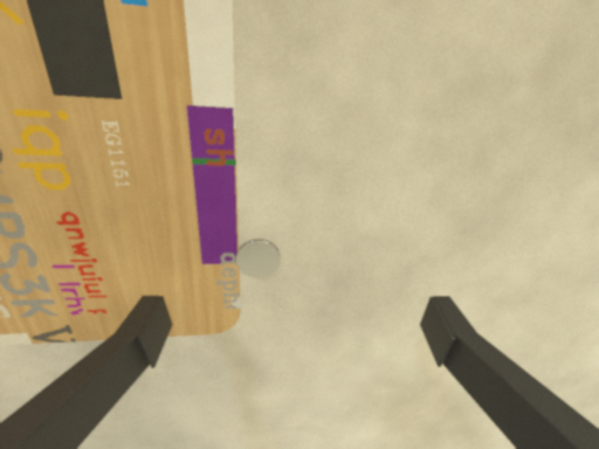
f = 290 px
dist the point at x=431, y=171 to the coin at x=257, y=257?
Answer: approx. 8.2 cm
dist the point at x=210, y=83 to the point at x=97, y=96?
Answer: approx. 3.6 cm
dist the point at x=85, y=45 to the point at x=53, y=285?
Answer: approx. 9.6 cm
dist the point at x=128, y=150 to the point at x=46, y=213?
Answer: approx. 4.1 cm
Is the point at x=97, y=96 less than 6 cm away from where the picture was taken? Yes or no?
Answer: no
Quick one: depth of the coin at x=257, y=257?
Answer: approx. 12.8 cm
